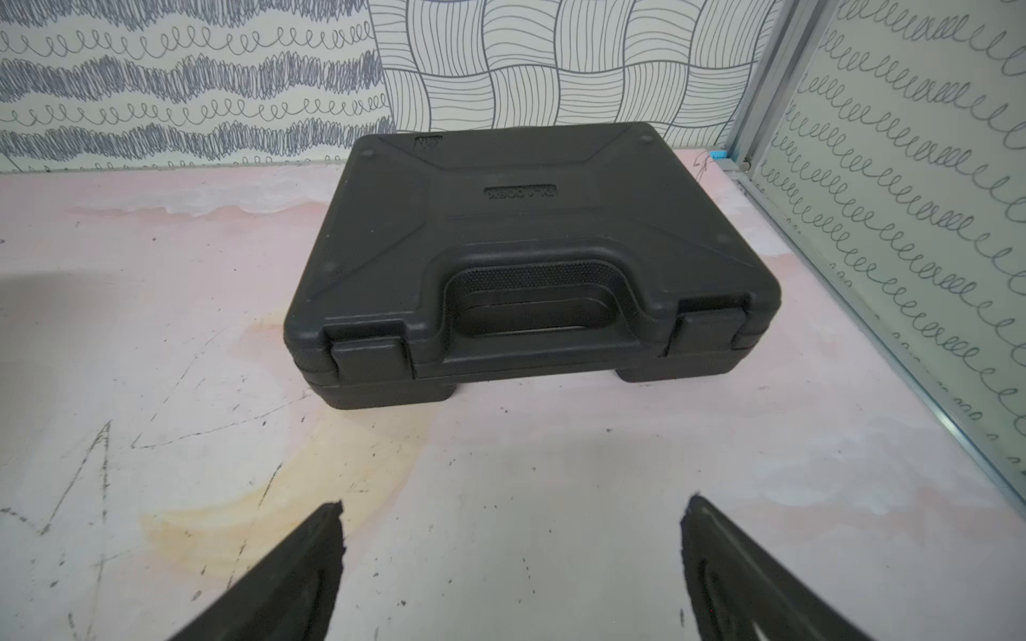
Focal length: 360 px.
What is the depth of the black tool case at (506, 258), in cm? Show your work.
Real size ≈ 22.3 cm
Edges: (301, 277), (740, 237)
Apparent size = √((740 − 301)² + (277 − 237)²) = 441 px
Depth = focal length × real size ÷ apparent size = 360 × 22.3 ÷ 441 = 18.2 cm
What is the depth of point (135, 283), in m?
0.260
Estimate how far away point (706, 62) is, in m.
0.371
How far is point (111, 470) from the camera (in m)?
0.177
